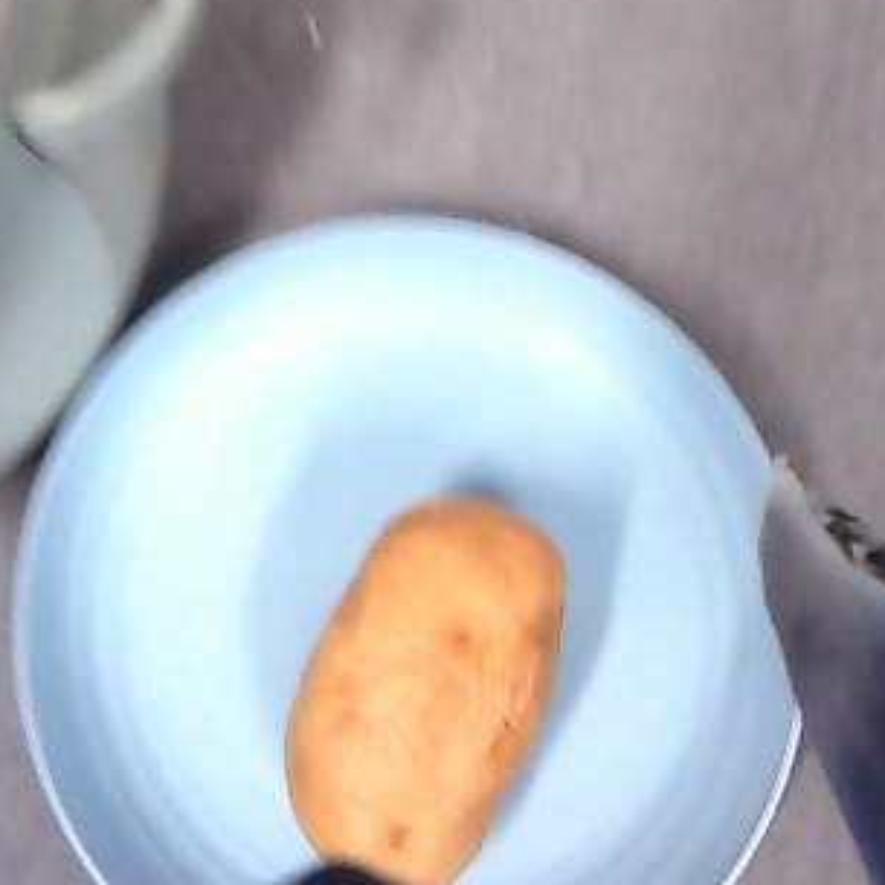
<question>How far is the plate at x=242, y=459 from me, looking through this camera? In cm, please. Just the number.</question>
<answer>37.0</answer>
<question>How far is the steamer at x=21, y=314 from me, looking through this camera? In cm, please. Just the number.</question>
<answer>31.6</answer>
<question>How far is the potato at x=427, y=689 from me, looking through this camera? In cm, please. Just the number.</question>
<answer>29.5</answer>
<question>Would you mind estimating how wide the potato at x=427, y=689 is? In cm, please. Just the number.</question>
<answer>5.4</answer>
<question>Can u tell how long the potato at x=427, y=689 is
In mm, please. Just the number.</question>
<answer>88</answer>
